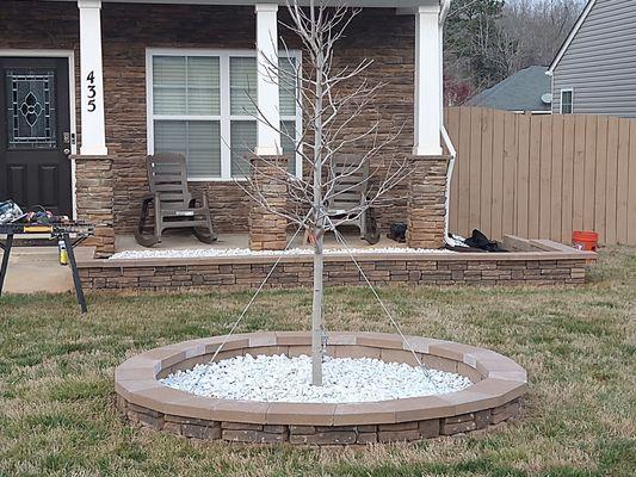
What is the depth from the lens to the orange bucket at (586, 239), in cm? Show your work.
Edges: (572, 240), (598, 240)
Actual size across the view ~ 31.4 cm
Apparent size = 598 - 572 = 26 px
Focal length ~ 960 px
Depth = focal length * actual size / apparent size = 960 * 31.4 / 26 = 1159.4 cm
